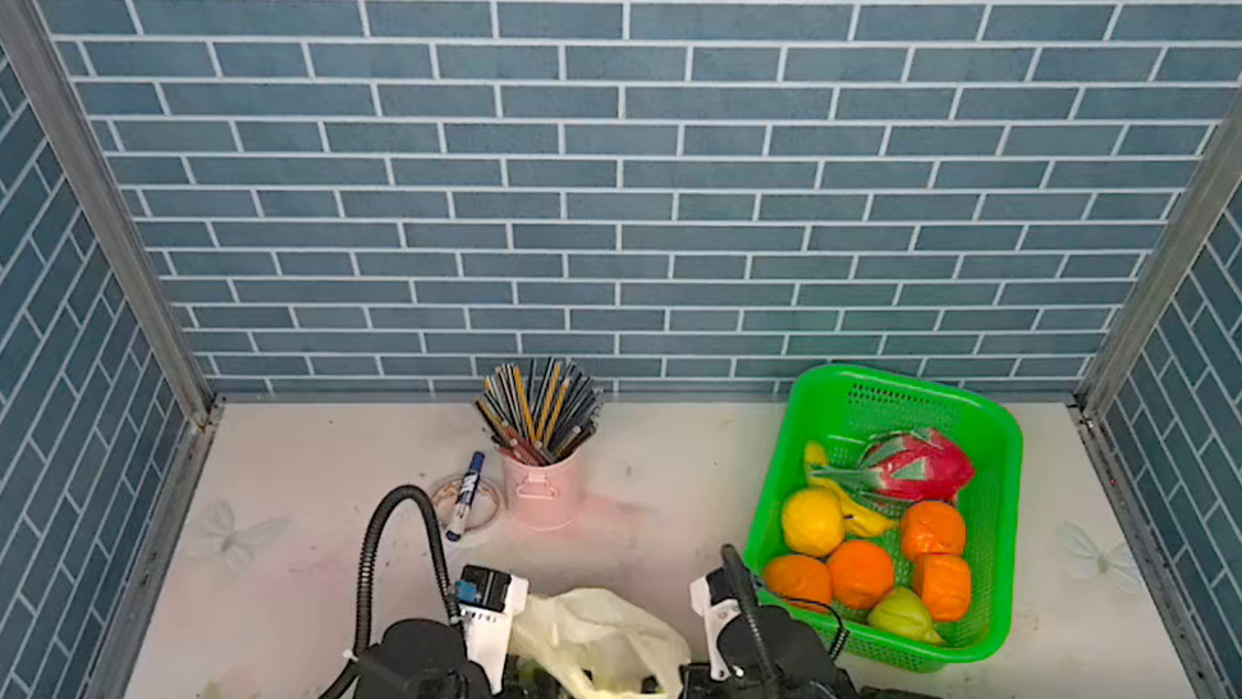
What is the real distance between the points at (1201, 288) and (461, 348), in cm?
87.7
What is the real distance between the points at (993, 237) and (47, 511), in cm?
106.5
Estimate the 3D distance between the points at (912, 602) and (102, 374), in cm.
91.8
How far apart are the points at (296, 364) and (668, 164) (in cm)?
55.8
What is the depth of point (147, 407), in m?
1.164
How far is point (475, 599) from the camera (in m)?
0.708
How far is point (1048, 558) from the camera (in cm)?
109.3
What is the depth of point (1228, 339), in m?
1.014
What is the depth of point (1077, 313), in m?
1.173
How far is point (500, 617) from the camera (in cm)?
72.4
